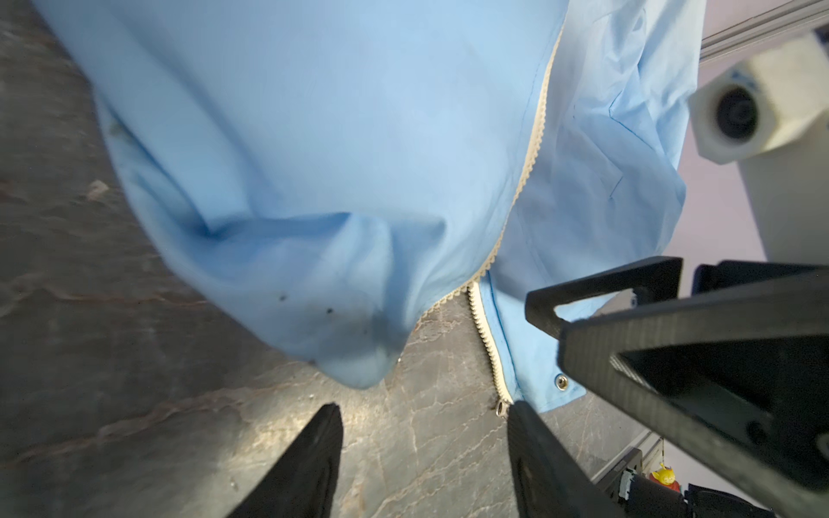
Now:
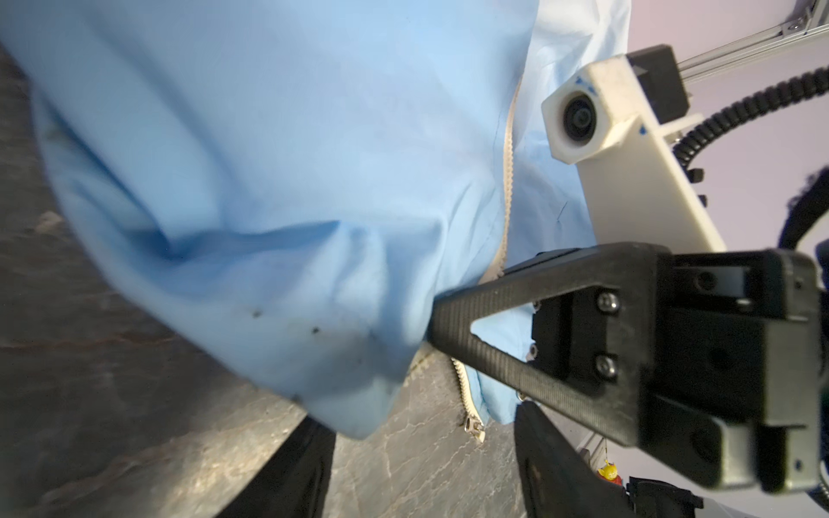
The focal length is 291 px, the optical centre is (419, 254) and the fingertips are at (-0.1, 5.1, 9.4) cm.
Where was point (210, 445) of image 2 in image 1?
[242, 401]
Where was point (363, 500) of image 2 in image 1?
[388, 470]
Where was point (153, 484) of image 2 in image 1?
[191, 430]
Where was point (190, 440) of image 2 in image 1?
[223, 394]
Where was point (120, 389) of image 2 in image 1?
[161, 343]
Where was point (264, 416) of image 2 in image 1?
[291, 380]
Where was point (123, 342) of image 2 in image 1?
[163, 301]
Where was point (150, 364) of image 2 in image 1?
[186, 323]
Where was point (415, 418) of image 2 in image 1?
[443, 397]
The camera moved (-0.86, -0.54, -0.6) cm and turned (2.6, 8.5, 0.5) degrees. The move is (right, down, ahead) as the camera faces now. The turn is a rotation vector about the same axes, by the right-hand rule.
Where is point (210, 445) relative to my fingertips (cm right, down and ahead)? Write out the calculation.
In image 1: (242, 401)
Lens distortion: small
Without the rotation = (242, 401) rotated by (-2.6, -8.5, -0.5) degrees = (172, 438)
Shift in x = 172 - 210 = -38 px
Pixels from centre = 172 - 419 = -247 px
Depth = (focal length × move right - pixels from centre × move ahead) / shift = (291 × (-0.86) - (-247) × (-0.6)) / (-38) = (-250.26 - 148.2) / (-38) = -398.46 / (-38) = 10.5 cm
Right of the camera ≈ -7.6 cm
Down from the camera ≈ 6.4 cm
Offset = (right, down, depth) - fingertips = (-7.6, 6.4, 10.5) - (-0.1, 5.1, 9.4) = (-7.5, 1.3, 1.1) cm
If I closed now, would that point be between the fingertips? no
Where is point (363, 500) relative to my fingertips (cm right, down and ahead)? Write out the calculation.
In image 1: (388, 470)
Lens distortion: small
Without the rotation = (388, 470) rotated by (-2.6, -8.5, -0.5) degrees = (343, 498)
Shift in x = 343 - 363 = -20 px
Pixels from centre = 343 - 419 = -76 px
Depth = (focal length × move right - pixels from centre × move ahead) / shift = (291 × (-0.86) - (-76) × (-0.6)) / (-20) = (-250.26 - 45.6) / (-20) = -295.86 / (-20) = 14.8 cm
Right of the camera ≈ -2.9 cm
Down from the camera ≈ 11.7 cm
Offset = (right, down, depth) - fingertips = (-2.9, 11.7, 14.8) - (-0.1, 5.1, 9.4) = (-2.8, 6.6, 5.4) cm
If I closed now, would that point be between the fingertips? no
